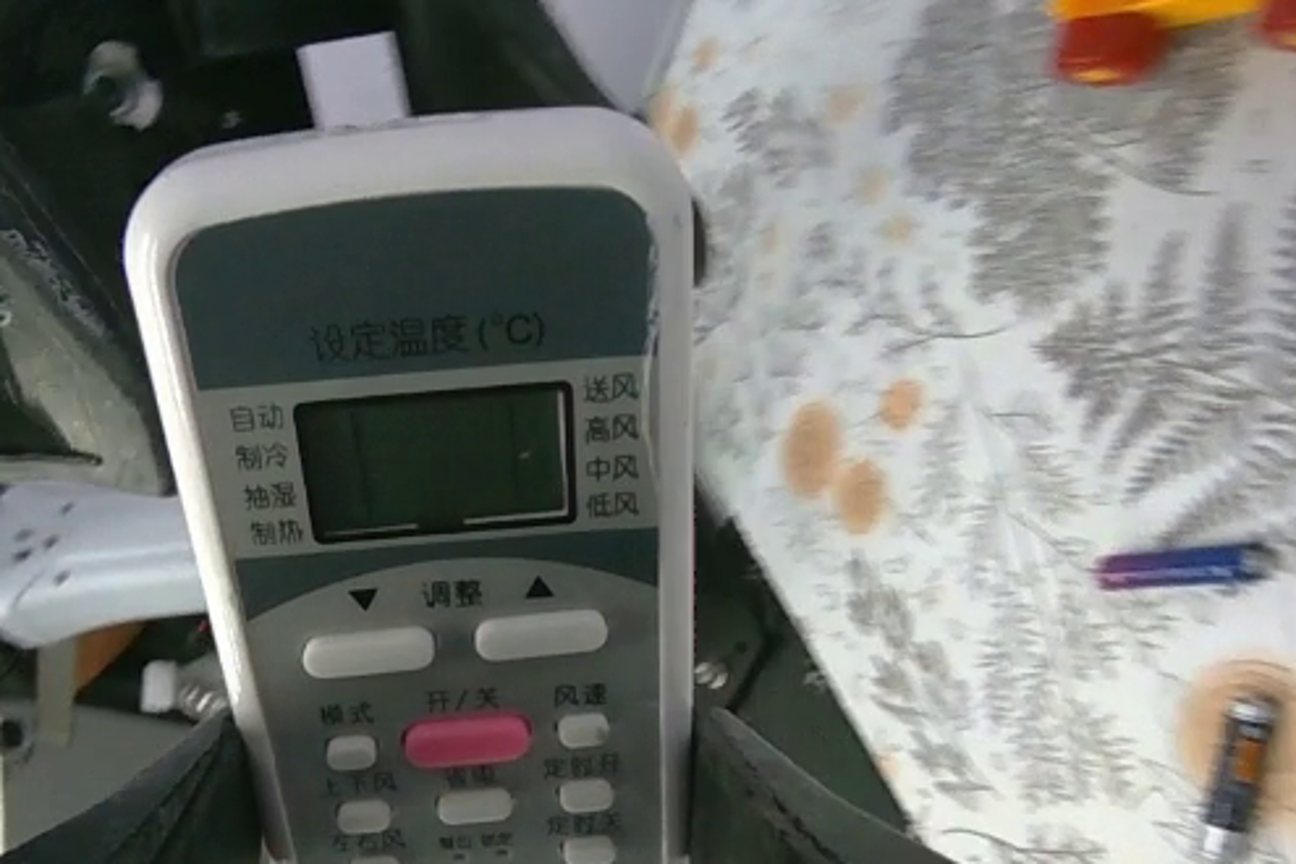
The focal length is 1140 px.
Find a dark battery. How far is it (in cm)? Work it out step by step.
Pixel: (1244, 744)
Edge pixels: (1219, 862), (1257, 696)
Span in the image = √((1257 − 1219)² + (862 − 696)²) = 170 px
Real span ≈ 4.5 cm
Distance = focal length × real span ÷ span in the image = 1140 × 4.5 ÷ 170 = 30.2 cm
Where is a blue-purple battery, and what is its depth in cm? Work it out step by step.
Pixel: (1200, 566)
Edge pixels: (1098, 574), (1276, 560)
Span in the image = √((1276 − 1098)² + (574 − 560)²) = 179 px
Real span ≈ 4.5 cm
Distance = focal length × real span ÷ span in the image = 1140 × 4.5 ÷ 179 = 28.7 cm
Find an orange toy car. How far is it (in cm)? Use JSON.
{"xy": [1114, 24], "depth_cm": 31.0}
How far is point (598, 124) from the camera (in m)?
0.10
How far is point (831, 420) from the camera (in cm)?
45.6
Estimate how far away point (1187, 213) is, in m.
0.31
